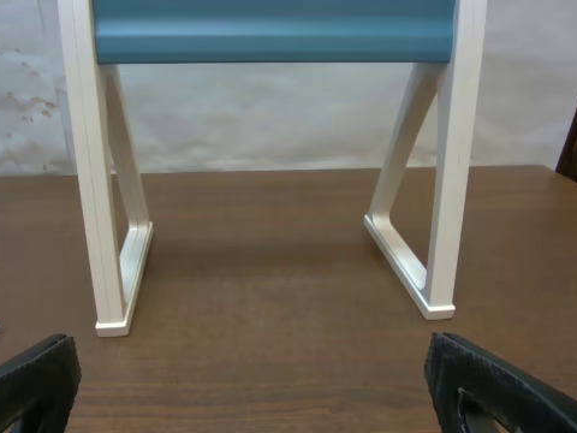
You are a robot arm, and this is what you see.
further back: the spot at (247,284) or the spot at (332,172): the spot at (332,172)
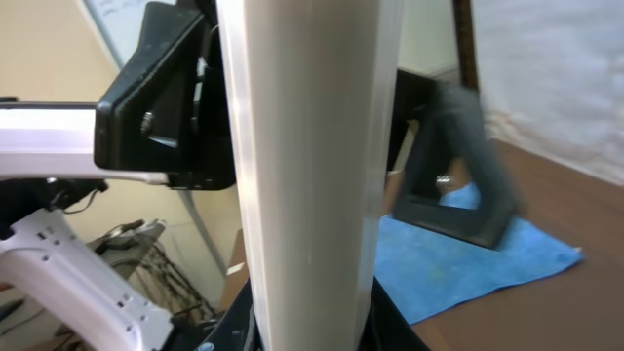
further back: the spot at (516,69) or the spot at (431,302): the spot at (516,69)
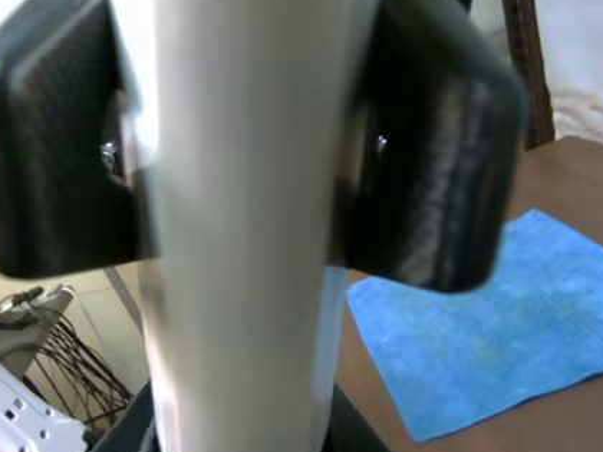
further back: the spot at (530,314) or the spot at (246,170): the spot at (530,314)
